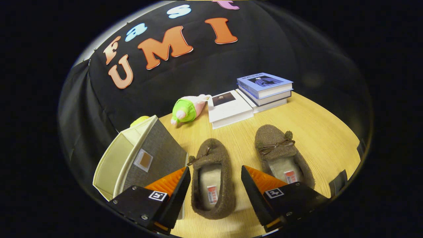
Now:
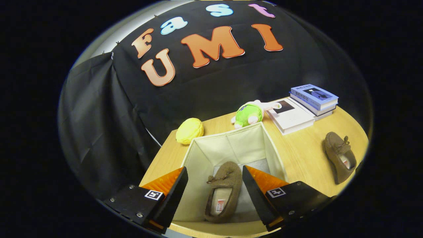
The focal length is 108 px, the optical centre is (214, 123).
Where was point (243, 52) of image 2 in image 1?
[191, 49]
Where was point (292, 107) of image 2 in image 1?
[233, 99]
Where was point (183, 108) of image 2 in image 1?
[143, 107]
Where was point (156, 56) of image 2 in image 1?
[119, 62]
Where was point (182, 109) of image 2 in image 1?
[142, 108]
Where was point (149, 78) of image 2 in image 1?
[114, 82]
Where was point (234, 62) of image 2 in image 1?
[183, 60]
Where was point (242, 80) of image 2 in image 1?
[191, 77]
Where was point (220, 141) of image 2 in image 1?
[136, 134]
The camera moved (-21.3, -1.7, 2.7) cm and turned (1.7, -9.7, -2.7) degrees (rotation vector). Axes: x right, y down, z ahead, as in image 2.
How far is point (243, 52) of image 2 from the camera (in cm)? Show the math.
Same point in image 1: (191, 49)
Lens distortion: too large to triangulate
Estimated depth ≈ 53.2 cm
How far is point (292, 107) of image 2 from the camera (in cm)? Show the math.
Same point in image 1: (233, 99)
Lens distortion: too large to triangulate
Estimated depth ≈ 43.3 cm
